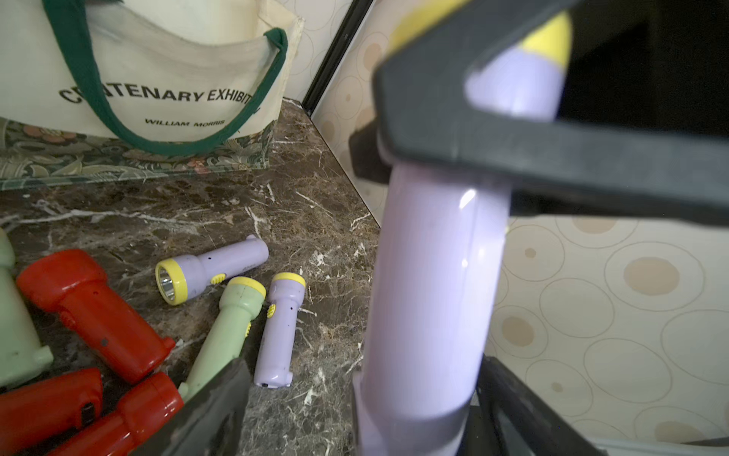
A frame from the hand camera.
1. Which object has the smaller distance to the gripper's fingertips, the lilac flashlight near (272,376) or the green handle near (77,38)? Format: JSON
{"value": "lilac flashlight"}
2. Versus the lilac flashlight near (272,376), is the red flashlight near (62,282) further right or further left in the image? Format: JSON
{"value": "left"}
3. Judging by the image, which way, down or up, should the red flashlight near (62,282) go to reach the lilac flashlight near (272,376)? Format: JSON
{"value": "down"}
